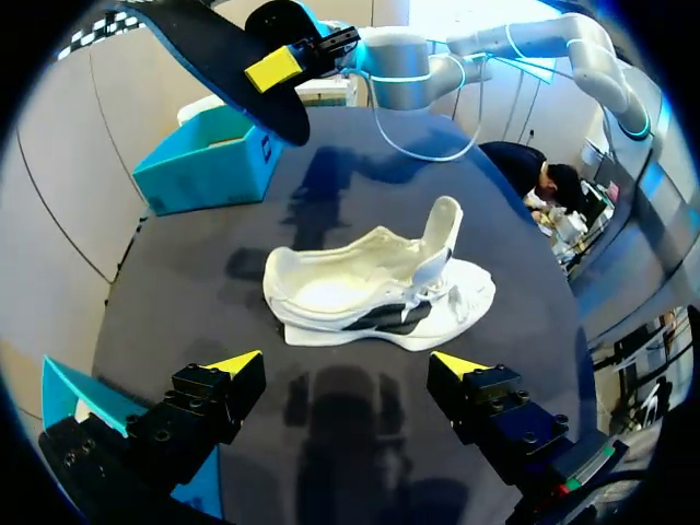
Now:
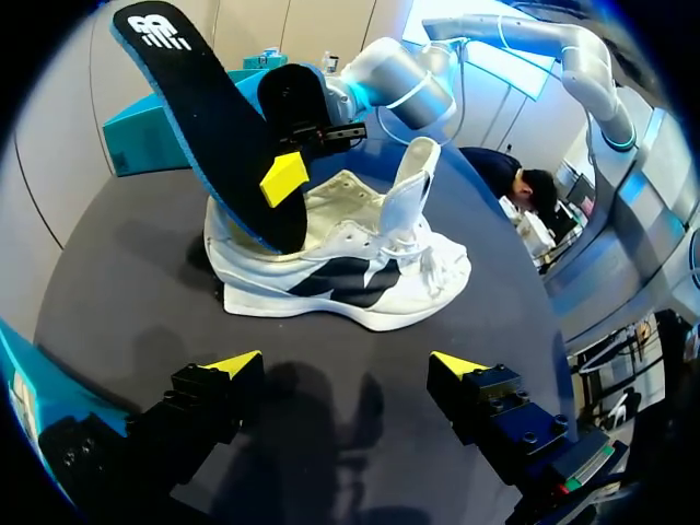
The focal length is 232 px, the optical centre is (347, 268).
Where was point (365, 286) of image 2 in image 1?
[403, 320]
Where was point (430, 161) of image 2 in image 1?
[453, 231]
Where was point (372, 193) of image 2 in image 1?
[405, 241]
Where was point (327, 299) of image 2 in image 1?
[372, 330]
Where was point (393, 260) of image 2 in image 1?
[425, 301]
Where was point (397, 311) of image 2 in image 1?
[430, 335]
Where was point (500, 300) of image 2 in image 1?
[525, 310]
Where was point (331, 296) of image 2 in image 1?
[376, 329]
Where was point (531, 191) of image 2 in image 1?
[556, 188]
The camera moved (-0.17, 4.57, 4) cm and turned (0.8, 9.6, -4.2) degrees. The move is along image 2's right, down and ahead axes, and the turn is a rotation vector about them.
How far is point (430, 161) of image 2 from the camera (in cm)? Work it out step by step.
In image 1: (453, 231)
Lens distortion: too large to triangulate
Depth by eye ≈ 13.2 cm
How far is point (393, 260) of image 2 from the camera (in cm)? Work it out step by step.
In image 1: (425, 301)
Lens distortion: small
Corrected for the turn = (425, 301) rotated by (-0.8, -9.6, 4.2) degrees = (381, 307)
Shift in y = 307 − 260 = 47 px
Pixels from centre = 307 − 268 = 39 px
Depth = (focal length × move down − pixels from centre × move ahead) / shift = (232 × 4.57 − 39 × 4) / 47 = (1060.24 − 156) / 47 = 904.24 / 47 = 19.2 cm
